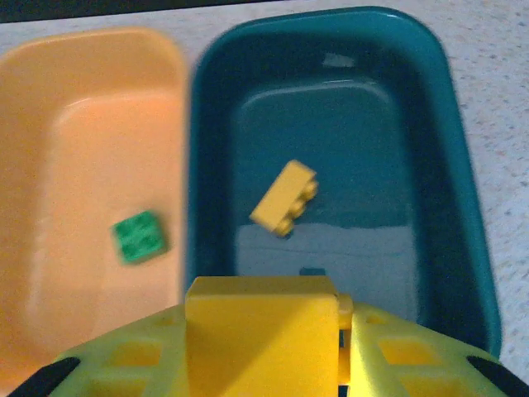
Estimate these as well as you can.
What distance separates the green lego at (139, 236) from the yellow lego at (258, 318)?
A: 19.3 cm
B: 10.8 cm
A
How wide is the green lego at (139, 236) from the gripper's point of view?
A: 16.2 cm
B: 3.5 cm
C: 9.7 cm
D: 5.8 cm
B
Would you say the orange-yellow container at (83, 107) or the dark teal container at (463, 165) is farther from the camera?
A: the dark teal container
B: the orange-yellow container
B
